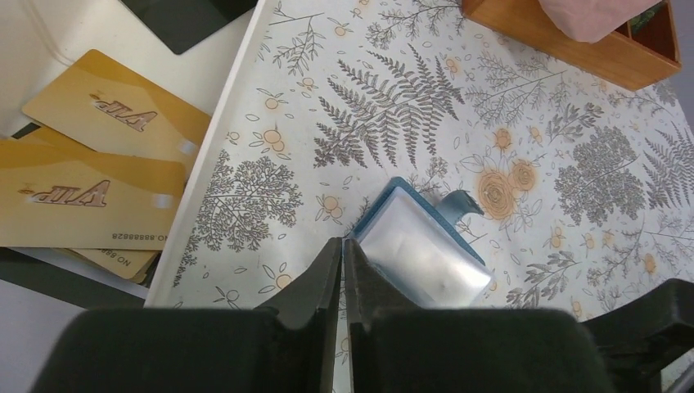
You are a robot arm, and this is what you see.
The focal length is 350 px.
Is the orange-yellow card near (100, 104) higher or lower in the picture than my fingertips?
higher
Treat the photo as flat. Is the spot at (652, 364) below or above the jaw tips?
below
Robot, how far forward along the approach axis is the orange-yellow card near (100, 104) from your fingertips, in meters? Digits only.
0.083
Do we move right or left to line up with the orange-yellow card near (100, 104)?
left
